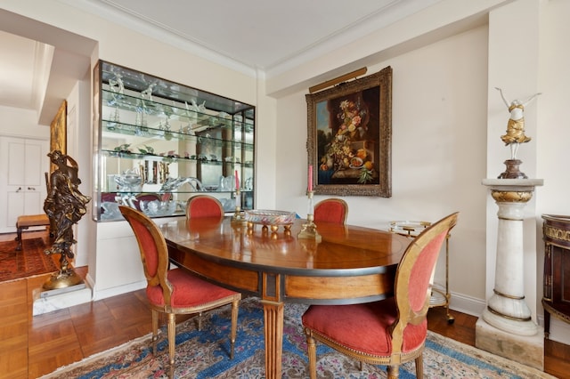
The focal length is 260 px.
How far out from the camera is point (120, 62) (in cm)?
267

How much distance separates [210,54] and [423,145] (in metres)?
2.87

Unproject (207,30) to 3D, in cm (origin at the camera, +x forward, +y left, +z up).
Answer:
(294, 90, 183)

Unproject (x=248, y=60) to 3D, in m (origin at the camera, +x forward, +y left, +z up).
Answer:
(3.67, 0.53, 1.85)

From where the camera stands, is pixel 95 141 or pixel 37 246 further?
pixel 37 246

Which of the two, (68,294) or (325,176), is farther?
(325,176)

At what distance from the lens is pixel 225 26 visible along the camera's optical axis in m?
2.85

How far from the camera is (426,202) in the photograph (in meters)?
2.56

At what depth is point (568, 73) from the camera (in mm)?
1899

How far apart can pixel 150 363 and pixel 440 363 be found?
1.80 m

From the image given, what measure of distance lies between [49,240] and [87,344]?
457 cm

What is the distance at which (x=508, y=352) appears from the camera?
5.39 feet

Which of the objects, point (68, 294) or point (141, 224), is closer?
point (141, 224)

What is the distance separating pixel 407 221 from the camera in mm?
2547

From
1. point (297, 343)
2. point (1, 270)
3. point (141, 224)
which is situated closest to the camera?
point (141, 224)

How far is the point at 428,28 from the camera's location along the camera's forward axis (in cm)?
235

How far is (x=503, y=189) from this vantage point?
5.73ft

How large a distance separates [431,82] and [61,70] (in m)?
4.40

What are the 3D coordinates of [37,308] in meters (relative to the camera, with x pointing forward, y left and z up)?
(2.19, 2.13, -1.02)

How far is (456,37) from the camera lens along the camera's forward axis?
2.39 metres

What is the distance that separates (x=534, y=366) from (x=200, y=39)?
4.19 m

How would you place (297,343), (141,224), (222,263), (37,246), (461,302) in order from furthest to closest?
(37,246)
(461,302)
(297,343)
(141,224)
(222,263)

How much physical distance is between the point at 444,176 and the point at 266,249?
2.04 meters
